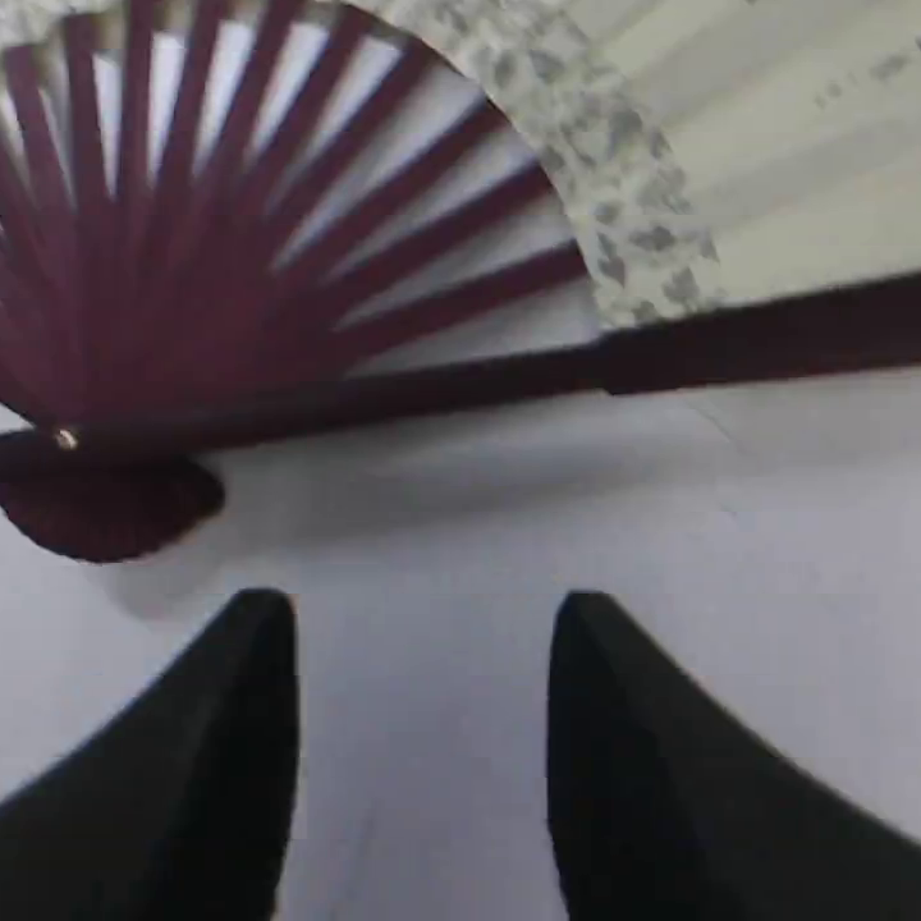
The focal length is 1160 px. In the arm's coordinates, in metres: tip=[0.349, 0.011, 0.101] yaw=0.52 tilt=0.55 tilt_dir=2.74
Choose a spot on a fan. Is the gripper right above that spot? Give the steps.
Fan: at (173, 251)
Spot straight below the gripper: (624, 597)
Offset right in the image ≈ -0.104 m
Offset up in the image ≈ 0.077 m
Image right, in the arm's axes = (cos(yaw), sin(yaw)) = (cos(0.52), sin(0.52)) = (0.868, 0.497)
Image up, in the arm's axes = (-sin(yaw), cos(yaw)) = (-0.497, 0.868)
Move = offset right × image right + offset up × image up = -0.104 × (0.868, 0.497) + 0.077 × (-0.497, 0.868) = (-0.129, 0.015) m
Goal = tip + move = (0.349, 0.011) + (-0.129, 0.015) = (0.220, 0.026) m
Distance to move = √((-0.129)² + 0.015²) = 0.130 m
Lined up (within 0.02 m)? 0.130 ≥ 0.02, so no
